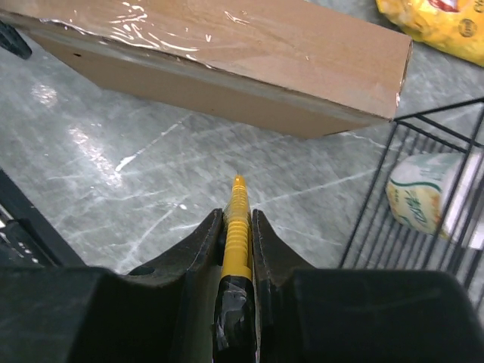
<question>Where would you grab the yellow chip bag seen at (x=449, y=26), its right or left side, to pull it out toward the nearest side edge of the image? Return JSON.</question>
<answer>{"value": "right"}</answer>
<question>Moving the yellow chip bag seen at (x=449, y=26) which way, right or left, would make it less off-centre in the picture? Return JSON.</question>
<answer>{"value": "left"}</answer>
